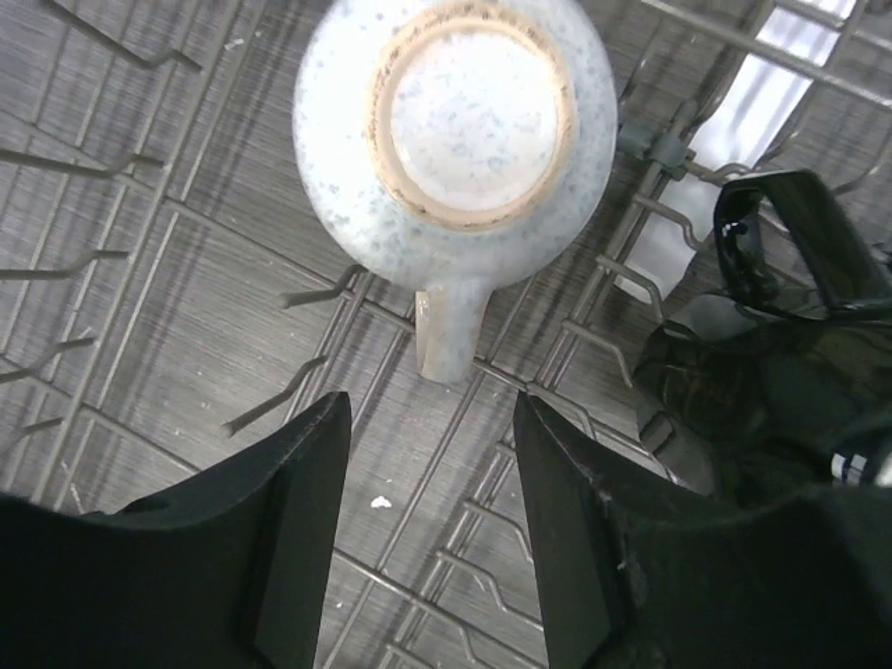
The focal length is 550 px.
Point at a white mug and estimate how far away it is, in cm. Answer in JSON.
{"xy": [456, 121], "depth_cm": 13.2}
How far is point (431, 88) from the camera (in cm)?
13.0
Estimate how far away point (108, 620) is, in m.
0.049
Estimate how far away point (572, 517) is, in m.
0.089
